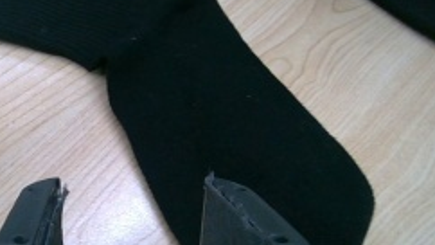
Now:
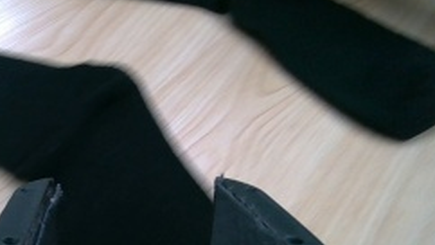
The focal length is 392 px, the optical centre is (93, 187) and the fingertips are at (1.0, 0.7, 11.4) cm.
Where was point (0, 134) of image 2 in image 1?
[73, 31]
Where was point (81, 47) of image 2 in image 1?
out of view
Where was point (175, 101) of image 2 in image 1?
[248, 13]
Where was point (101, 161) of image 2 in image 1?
[176, 59]
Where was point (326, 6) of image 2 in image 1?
out of view
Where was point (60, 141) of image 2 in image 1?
[134, 38]
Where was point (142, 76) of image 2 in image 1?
out of view
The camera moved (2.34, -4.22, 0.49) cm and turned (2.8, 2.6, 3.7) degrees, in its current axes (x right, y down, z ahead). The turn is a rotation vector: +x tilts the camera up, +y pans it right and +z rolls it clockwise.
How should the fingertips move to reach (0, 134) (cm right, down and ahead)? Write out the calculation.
Match in image 1: (73, 31)
Lens distortion: small
With the camera's turn undone = (73, 31) rotated by (-2.8, -2.6, -3.7) degrees = (46, 54)
Shift in y = 54 − 134 = -80 px
Pixels from centre = 54 − 187 = -133 px
Depth = (focal length × move down − pixels from centre × move ahead) ÷ shift = (392 × (-4.22) − (-133) × 0.49) ÷ (-80) = (-1654.24 − (-65.17)) ÷ (-80) = -1589.07 ÷ (-80) = 19.9 cm
Right of the camera = (x − centre x) × depth ÷ focal length = (0 − 93) × 19.9 ÷ 392 = -4.7 cm
Down from the camera = (y − centre y) × depth ÷ focal length = (134 − 187) × 19.9 ÷ 392 = -2.7 cm
From the fingertips = (right, down, depth) − fingertips = (-4.7, -2.7, 19.9) − (1.0, 0.7, 11.4) = (-5.7, -3.4, 8.5) cm
If I closed now, would that point be between the fingertips? no
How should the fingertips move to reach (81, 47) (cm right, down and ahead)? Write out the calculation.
Match in image 1: out of view, so can't triangulate
Estimated depth ≈ 23.7 cm
Right of the camera = (x − centre x) × depth ÷ focal length = (81 − 93) × 23.7 ÷ 392 = -0.7 cm
Down from the camera = (y − centre y) × depth ÷ focal length = (47 − 187) × 23.7 ÷ 392 = -8.5 cm
From the fingertips = (right, down, depth) − fingertips = (-0.7, -8.5, 23.7) − (1.0, 0.7, 11.4) = (-1.7, -9.2, 12.3) cm
If I closed now, would that point be between the fingertips? no
